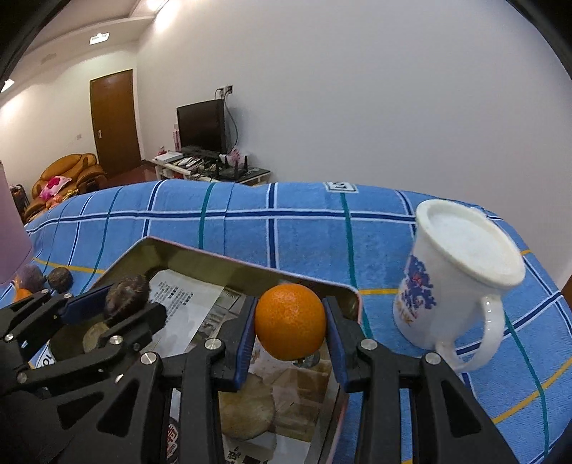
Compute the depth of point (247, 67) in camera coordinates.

The estimated depth of point (247, 67) from the camera is 114.4 cm.

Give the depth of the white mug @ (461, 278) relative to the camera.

From the lens, the white mug @ (461, 278) is about 9.5 cm away.

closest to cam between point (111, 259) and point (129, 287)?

In the depth comparison of point (111, 259) and point (129, 287), the closer one is point (129, 287).

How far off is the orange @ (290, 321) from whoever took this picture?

Seen from the camera, the orange @ (290, 321) lies at a depth of 9.6 cm.

